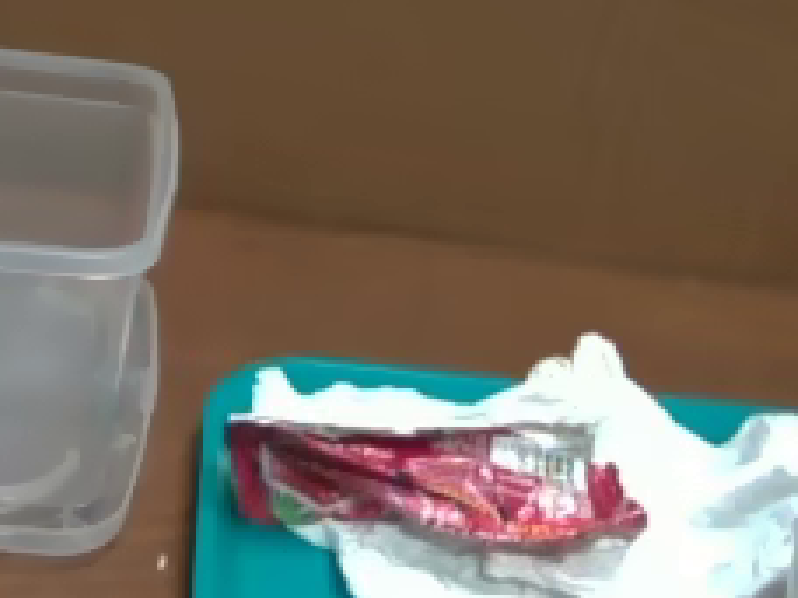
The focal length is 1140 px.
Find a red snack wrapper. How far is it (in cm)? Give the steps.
Position in the image: (498, 487)
Endpoints: (235, 480), (619, 489)
Apparent size = √((619 - 235)² + (489 - 480)²) = 384 px
Physical size ≈ 12.7 cm
Distance = focal length × physical size / apparent size = 1140 × 12.7 / 384 = 37.7 cm
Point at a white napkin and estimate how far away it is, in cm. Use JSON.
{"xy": [694, 578], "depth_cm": 38.1}
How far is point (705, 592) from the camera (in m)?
0.377
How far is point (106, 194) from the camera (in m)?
0.487
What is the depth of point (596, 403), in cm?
43.0
